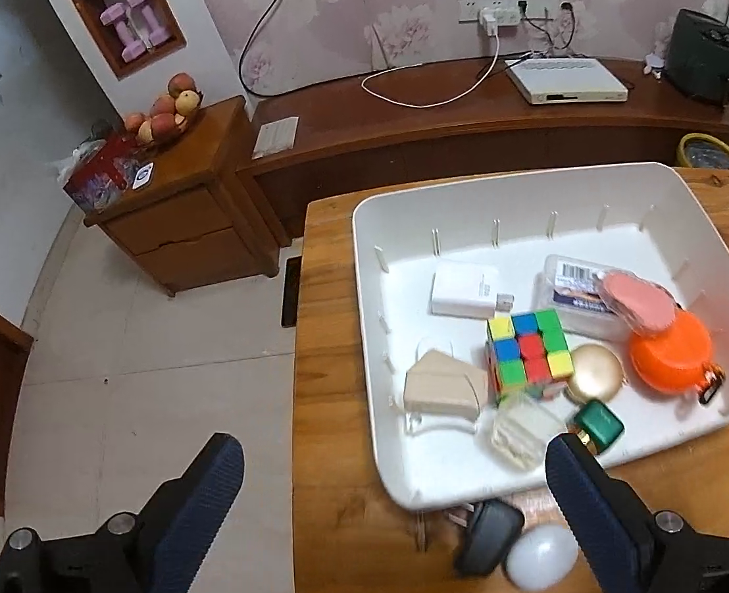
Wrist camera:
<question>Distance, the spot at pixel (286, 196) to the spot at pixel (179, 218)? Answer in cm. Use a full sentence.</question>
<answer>A straight line from the spot at pixel (286, 196) to the spot at pixel (179, 218) would be 32.7 centimetres long.</answer>
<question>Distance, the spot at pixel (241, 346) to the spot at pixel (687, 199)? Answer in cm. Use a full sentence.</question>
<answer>A straight line from the spot at pixel (241, 346) to the spot at pixel (687, 199) would be 114.3 centimetres long.</answer>
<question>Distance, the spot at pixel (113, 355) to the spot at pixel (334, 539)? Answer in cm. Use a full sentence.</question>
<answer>A straight line from the spot at pixel (113, 355) to the spot at pixel (334, 539) would be 137.7 centimetres long.</answer>
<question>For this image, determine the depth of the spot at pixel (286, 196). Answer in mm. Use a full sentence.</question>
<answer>In camera coordinates, the spot at pixel (286, 196) has a depth of 1179 millimetres.</answer>
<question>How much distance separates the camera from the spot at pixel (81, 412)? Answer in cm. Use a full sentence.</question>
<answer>In camera coordinates, the spot at pixel (81, 412) has a depth of 119.5 centimetres.</answer>
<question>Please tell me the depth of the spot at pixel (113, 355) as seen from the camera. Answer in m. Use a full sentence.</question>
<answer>The camera sees the spot at pixel (113, 355) at a depth of 1.294 metres.</answer>
